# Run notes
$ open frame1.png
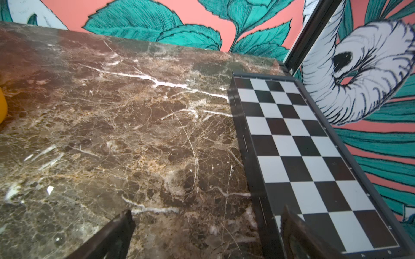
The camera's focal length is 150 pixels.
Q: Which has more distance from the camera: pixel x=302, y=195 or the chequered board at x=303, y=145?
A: chequered board at x=303, y=145
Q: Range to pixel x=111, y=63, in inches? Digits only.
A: 10.8
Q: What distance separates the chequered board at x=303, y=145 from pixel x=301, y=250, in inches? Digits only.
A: 5.1
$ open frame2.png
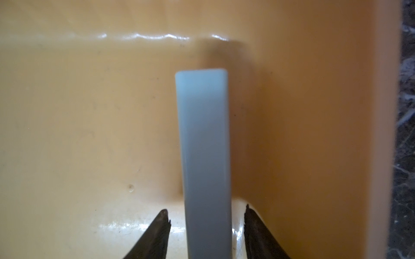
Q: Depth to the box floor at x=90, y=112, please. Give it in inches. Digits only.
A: 4.2
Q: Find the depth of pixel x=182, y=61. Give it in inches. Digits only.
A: 4.1
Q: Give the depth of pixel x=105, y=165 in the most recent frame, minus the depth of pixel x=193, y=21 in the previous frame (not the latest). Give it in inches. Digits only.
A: -9.7
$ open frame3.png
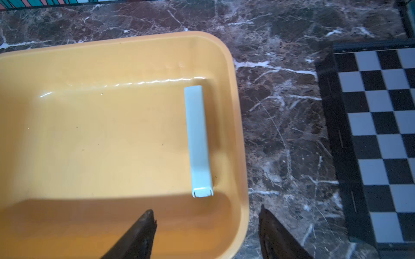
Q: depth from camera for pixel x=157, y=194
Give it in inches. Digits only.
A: 8.4
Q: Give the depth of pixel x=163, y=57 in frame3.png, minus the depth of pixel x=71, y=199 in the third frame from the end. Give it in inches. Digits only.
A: 2.6
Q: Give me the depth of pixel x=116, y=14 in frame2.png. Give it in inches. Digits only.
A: 3.4
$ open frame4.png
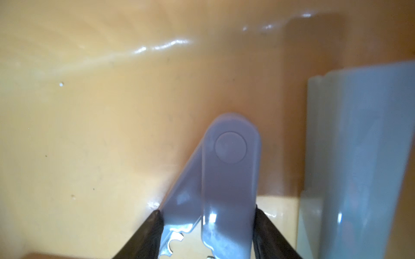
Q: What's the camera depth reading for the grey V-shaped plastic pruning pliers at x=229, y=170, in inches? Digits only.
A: 2.9
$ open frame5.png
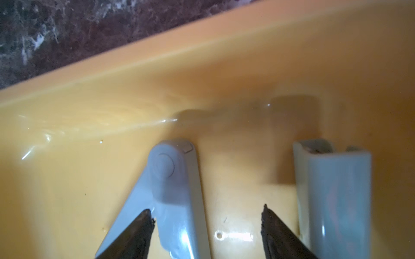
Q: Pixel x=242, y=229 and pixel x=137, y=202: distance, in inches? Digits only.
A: 3.4
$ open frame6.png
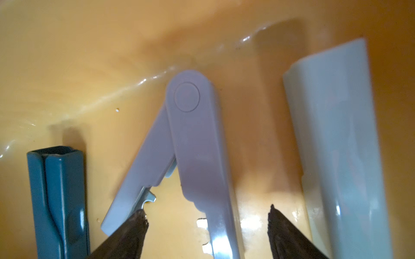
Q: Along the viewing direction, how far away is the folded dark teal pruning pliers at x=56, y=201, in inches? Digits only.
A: 4.9
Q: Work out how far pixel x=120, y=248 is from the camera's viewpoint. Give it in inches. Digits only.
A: 2.6
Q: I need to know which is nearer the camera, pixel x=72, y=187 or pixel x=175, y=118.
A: pixel x=175, y=118
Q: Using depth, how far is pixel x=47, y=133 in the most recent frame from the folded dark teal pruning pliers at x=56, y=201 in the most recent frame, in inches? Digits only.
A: 2.6
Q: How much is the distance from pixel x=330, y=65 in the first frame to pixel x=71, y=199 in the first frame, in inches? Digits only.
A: 19.7
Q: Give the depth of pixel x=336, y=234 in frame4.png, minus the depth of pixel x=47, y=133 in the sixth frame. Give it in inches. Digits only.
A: -3.1
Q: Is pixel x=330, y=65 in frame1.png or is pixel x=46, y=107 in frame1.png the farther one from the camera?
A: pixel x=330, y=65 in frame1.png
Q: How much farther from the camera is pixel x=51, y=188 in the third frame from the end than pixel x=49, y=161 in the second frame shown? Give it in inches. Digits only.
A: 1.0
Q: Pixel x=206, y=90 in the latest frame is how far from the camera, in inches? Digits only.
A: 3.2
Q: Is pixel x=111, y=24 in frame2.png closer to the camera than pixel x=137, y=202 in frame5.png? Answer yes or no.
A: yes
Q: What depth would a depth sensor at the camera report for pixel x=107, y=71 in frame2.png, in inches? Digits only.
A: 4.1
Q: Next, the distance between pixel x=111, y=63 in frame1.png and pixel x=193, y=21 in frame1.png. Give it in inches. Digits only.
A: 8.5
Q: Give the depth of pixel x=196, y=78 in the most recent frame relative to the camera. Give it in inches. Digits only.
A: 3.2
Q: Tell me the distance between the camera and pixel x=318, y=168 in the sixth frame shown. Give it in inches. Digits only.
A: 2.8
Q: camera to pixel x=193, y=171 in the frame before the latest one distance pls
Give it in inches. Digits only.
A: 4.3
